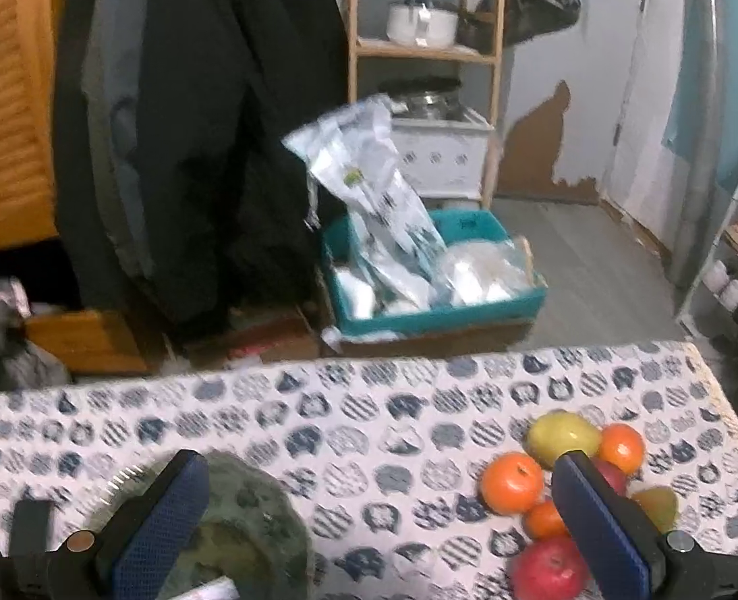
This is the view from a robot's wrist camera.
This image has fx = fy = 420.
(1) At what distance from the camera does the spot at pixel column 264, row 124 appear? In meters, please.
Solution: It's 0.570 meters away.
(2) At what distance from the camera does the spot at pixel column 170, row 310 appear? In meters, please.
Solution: It's 0.629 meters away.
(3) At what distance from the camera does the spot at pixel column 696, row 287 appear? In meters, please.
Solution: It's 1.044 meters away.
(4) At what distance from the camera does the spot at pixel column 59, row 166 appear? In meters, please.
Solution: It's 0.507 meters away.
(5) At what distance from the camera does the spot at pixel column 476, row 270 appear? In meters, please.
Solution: It's 0.677 meters away.
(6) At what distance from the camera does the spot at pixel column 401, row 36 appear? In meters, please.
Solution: It's 0.719 meters away.
